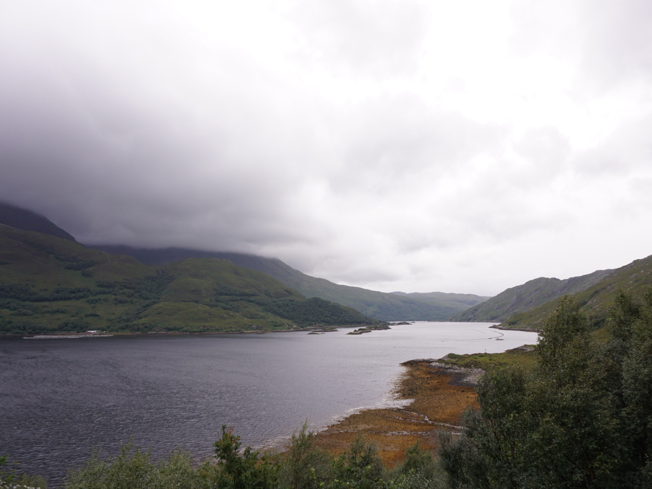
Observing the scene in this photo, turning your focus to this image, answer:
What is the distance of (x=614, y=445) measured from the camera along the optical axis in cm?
2128

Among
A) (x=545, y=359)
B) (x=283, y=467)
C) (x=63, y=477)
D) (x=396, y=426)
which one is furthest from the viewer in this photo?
(x=396, y=426)

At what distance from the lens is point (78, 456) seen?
5189 centimetres

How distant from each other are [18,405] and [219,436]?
56.6 metres

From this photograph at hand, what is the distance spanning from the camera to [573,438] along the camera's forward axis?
70.8 ft

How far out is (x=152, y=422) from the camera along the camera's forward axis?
223 ft

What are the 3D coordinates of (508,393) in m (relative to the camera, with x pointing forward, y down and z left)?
(31.57, 14.90, -18.36)

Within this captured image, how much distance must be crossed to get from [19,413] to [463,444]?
90.8 meters

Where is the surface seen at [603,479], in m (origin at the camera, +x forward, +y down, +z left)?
(20.63, 15.57, -18.46)

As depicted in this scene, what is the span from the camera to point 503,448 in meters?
26.8

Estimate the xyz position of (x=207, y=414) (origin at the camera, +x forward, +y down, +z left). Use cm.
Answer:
(7362, 3771, 2591)

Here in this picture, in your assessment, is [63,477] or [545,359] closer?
[545,359]

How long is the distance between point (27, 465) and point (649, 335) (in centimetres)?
7596

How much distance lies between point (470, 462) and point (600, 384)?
46.0 feet

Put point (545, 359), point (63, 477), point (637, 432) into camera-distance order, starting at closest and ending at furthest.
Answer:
point (637, 432) < point (545, 359) < point (63, 477)

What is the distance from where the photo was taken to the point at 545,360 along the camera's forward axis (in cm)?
3576

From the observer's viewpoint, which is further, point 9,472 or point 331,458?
point 9,472

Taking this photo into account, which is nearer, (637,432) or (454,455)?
(637,432)

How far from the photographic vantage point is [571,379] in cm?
2701

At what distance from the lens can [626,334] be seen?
33950 mm

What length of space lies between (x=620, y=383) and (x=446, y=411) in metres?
53.0

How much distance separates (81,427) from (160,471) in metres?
57.0

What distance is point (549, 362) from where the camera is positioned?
3462 cm
